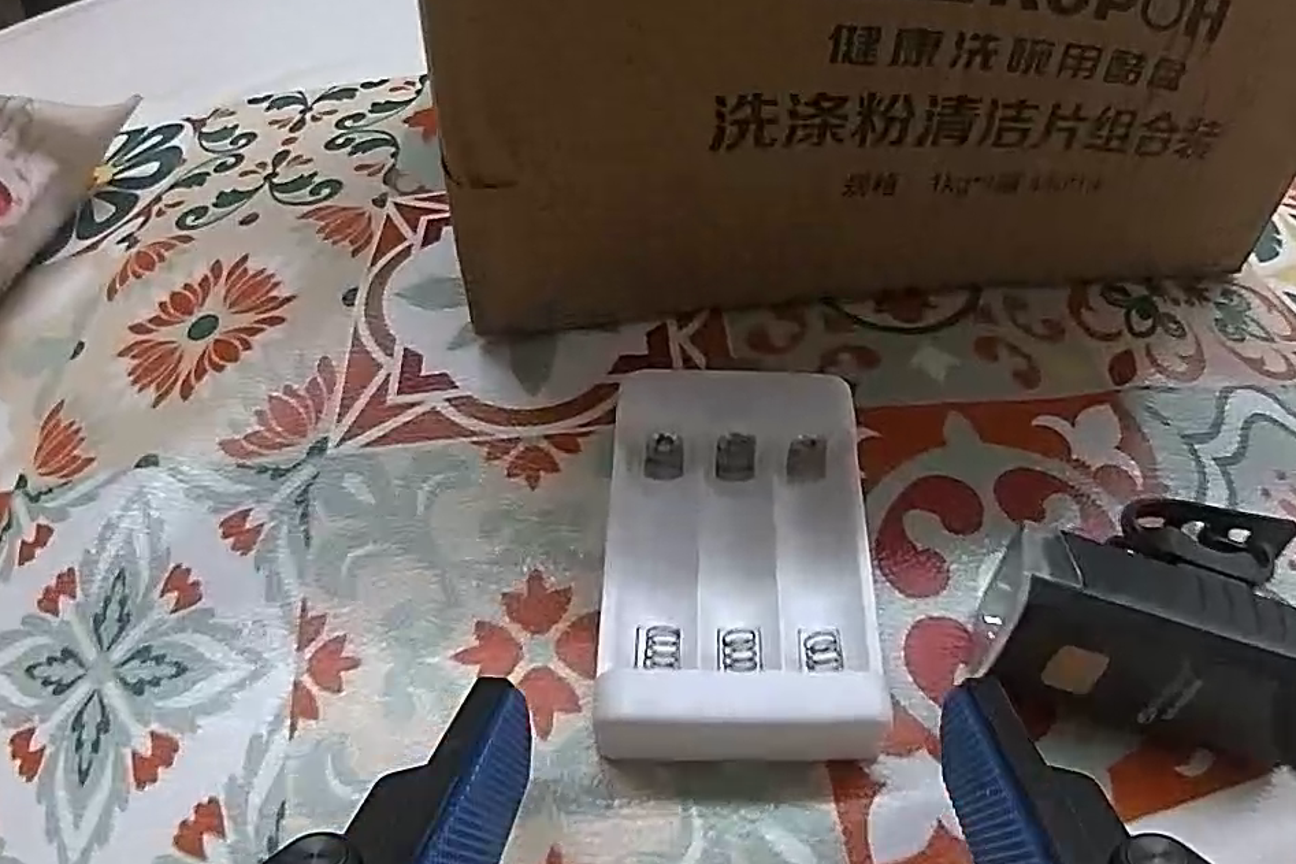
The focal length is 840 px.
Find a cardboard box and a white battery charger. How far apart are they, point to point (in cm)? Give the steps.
Cardboard box: at (869, 3), depth: about 13.6 cm
White battery charger: at (739, 571), depth: about 14.6 cm
Difference across the image: about 10.6 cm
Depth difference = 14.6 - 13.6 = 1.0 cm
Distance = sqrt(difference across the image^2 + depth difference^2) = sqrt(10.6^2 + 1.0^2) = 10.6 cm
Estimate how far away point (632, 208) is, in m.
0.164
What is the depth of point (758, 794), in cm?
12.9
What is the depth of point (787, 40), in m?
0.139
